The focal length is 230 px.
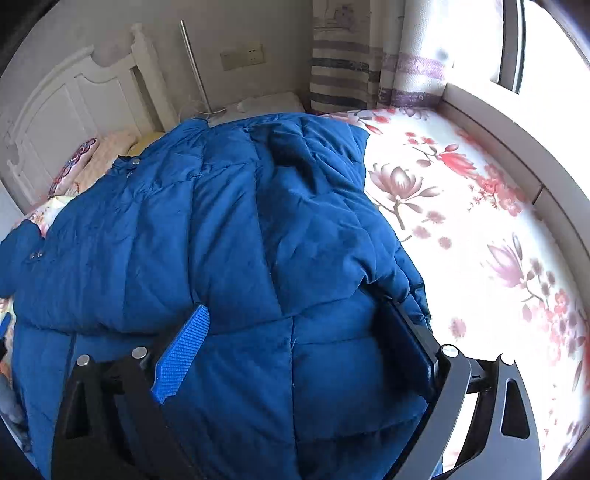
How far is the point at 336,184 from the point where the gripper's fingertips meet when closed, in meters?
0.08

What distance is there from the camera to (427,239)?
0.500 feet

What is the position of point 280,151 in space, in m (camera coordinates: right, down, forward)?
(-0.013, -0.073, 0.168)

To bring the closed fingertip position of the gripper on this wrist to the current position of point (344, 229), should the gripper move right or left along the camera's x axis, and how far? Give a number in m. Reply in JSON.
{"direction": "right", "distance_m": 0.023}

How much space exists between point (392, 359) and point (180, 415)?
0.349 ft

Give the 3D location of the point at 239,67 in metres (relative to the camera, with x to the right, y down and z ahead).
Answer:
(-0.234, -0.721, 0.703)

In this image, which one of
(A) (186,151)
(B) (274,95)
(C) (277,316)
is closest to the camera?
(C) (277,316)

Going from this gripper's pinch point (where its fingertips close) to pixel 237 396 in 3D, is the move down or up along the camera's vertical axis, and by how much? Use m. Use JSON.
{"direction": "down", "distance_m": 0.032}

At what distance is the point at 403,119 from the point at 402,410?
0.33 meters

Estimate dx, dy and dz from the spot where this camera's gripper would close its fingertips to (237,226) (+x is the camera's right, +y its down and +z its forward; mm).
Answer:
(-37, -47, 4)

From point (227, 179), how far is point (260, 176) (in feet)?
0.09

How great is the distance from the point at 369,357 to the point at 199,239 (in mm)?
116

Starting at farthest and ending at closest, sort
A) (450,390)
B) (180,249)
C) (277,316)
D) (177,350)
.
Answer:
(180,249)
(277,316)
(177,350)
(450,390)

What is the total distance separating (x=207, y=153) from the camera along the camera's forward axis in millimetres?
208

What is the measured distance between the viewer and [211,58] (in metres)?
0.64

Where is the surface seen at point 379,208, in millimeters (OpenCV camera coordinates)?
(67, -30, 176)

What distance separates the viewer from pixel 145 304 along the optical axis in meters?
0.11

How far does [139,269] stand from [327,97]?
2.221 ft

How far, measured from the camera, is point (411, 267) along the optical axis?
11.1 cm

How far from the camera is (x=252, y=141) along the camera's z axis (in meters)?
0.20

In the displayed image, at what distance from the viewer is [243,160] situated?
182 mm

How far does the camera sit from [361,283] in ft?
0.35

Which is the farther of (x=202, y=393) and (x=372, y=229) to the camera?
(x=372, y=229)

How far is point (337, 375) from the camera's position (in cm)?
8.7

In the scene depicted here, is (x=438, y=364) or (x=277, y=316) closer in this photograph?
(x=438, y=364)

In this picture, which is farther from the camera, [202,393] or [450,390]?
[202,393]

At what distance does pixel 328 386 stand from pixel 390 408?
0.03 m
